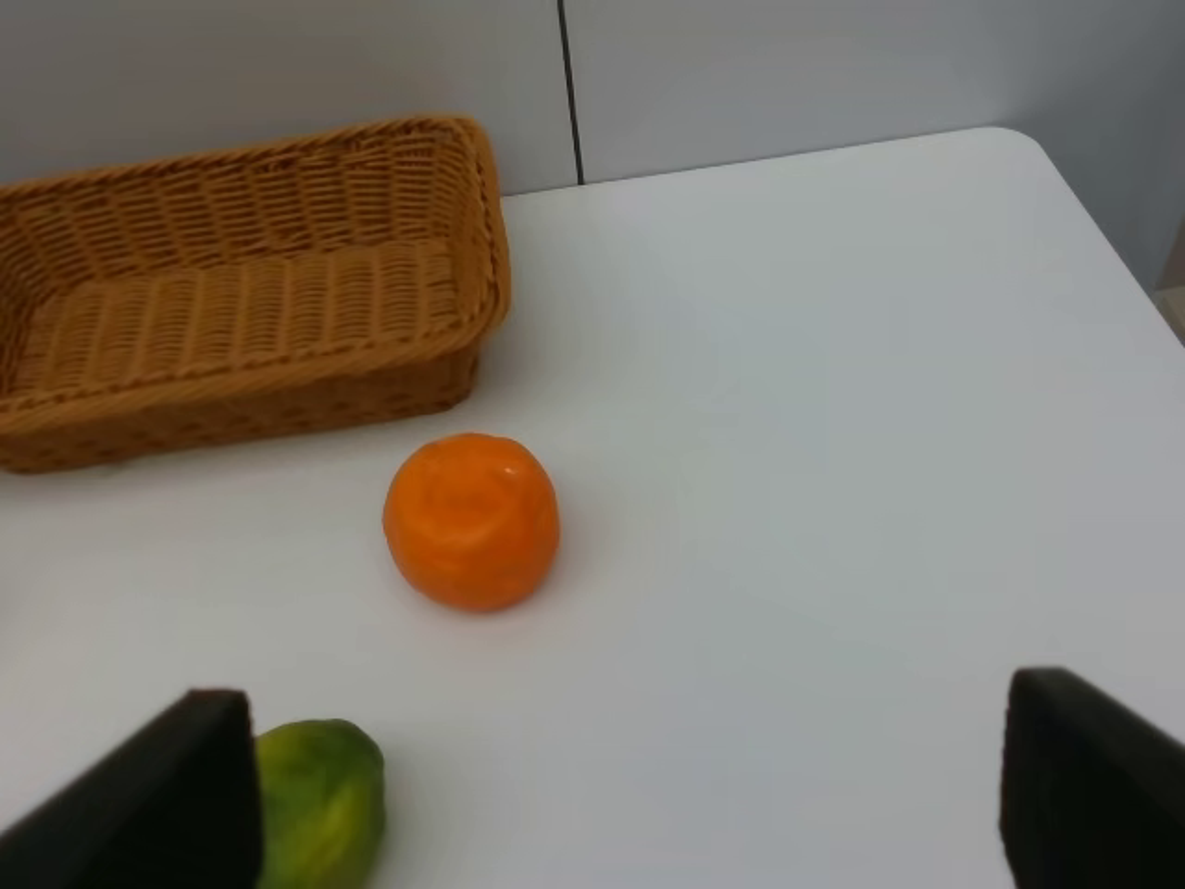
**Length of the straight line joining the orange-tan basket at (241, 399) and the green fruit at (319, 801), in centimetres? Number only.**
21.3

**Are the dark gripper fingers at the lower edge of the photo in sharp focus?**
No, the dark gripper fingers appear blurred.

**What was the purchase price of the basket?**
Cannot be determined from the photo.

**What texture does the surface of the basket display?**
A woven, wicker-like texture.

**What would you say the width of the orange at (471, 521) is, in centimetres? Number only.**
7.2

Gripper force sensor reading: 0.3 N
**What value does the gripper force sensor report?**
The gripper force sensor reports 0.3 N.

